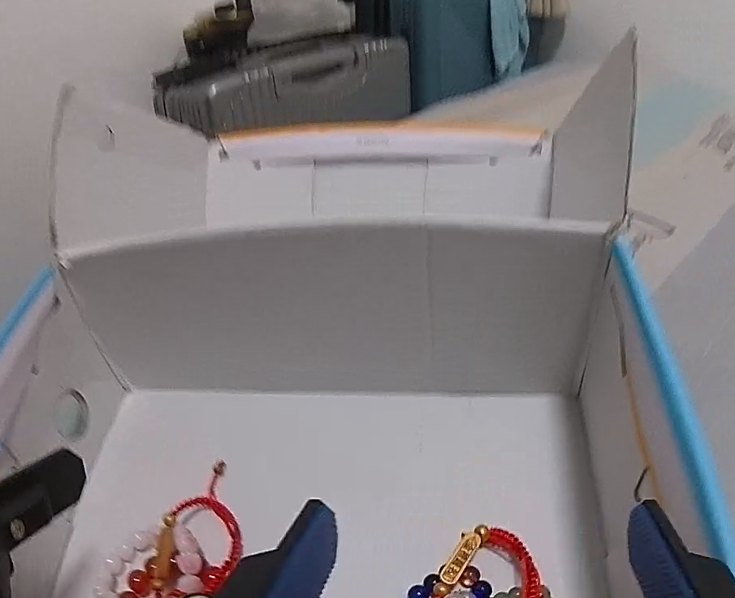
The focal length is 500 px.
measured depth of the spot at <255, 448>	29.2 cm.
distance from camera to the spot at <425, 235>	24.3 cm.
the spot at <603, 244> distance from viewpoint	22.5 cm.
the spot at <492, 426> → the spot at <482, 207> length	23.9 cm.
